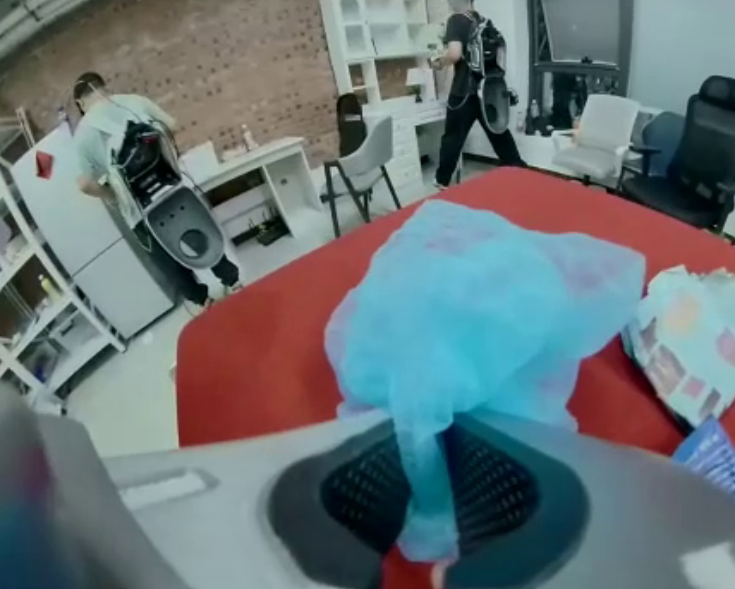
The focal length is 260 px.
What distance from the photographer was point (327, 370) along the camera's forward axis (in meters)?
0.211

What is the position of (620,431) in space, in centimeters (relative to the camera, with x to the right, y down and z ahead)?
(14.9, 9.1, 10.3)

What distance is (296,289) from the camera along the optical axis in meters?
0.300

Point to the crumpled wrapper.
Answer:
(711, 337)

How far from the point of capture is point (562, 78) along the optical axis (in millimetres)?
1556

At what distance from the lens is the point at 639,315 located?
0.121 meters

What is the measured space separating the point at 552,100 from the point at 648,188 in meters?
1.744

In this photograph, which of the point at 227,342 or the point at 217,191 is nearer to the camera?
the point at 227,342

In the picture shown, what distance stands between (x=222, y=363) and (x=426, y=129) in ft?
10.305

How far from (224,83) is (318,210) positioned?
1383 mm

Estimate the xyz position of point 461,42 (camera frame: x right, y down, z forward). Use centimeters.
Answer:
(57.8, -186.9, 134.2)

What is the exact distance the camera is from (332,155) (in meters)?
2.512

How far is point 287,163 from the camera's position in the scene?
224.9 cm

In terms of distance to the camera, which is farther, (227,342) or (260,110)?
(260,110)

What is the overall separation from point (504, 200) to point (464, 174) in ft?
8.177

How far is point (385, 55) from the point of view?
1929 millimetres

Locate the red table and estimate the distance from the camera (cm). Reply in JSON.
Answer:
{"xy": [248, 354], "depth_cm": 24.9}

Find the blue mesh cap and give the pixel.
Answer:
(469,308)

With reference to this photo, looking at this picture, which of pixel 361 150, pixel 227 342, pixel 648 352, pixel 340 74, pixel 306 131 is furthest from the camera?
pixel 306 131

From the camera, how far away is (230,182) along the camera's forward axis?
7.158 feet
